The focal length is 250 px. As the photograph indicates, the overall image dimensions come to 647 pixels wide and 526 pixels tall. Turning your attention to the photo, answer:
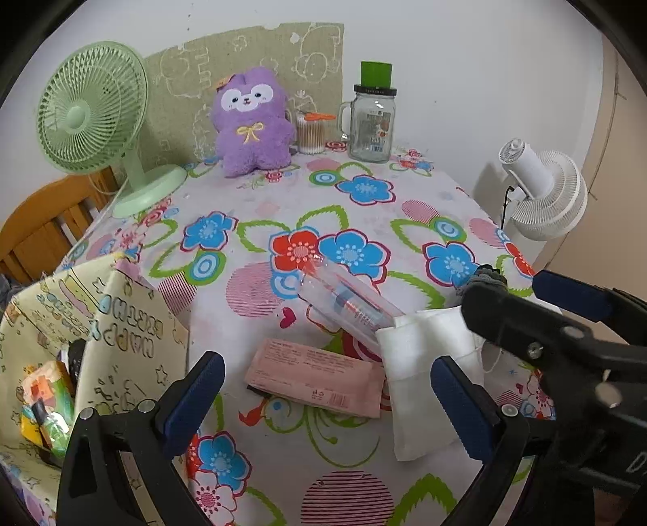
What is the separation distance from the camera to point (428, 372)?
125mm

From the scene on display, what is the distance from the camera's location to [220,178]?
37.4cm

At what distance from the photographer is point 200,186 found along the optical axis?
14.23 inches

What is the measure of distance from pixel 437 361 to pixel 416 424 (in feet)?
0.162

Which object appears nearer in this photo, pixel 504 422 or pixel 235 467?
pixel 504 422

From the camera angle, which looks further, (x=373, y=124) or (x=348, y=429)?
(x=373, y=124)

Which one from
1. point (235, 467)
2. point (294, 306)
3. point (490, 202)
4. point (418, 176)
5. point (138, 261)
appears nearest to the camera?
point (235, 467)

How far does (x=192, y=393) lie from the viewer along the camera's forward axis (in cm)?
7.7

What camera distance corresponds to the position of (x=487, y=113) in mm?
446

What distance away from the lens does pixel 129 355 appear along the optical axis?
96 millimetres

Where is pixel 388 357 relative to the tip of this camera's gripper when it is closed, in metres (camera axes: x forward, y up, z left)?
(0.006, -0.009, -0.036)

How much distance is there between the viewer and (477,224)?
0.942ft

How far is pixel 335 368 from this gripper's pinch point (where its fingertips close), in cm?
3.9

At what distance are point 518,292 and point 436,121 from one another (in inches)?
19.12

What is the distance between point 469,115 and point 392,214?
48.2cm

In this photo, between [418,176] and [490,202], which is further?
[490,202]

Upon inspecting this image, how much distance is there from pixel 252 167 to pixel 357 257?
0.263 m

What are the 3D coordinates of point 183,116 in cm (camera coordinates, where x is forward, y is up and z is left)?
(36.7, 34.5, 29.6)

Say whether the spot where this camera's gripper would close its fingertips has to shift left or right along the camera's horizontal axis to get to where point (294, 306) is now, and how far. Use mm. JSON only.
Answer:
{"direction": "left", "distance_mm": 26}

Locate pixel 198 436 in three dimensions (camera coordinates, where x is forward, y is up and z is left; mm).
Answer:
(131, -106, 88)

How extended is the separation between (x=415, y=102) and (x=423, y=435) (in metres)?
0.611

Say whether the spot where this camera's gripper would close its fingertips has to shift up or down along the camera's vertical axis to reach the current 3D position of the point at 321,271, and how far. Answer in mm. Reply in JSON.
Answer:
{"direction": "up", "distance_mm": 44}

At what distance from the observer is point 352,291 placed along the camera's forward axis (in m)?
0.182

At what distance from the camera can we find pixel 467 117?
46.0 cm

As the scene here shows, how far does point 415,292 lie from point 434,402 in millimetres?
111

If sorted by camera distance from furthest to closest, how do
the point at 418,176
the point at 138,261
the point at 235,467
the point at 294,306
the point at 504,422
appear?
the point at 418,176 > the point at 138,261 > the point at 294,306 > the point at 235,467 > the point at 504,422

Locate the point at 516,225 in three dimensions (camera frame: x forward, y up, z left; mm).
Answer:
(532, 159, -530)
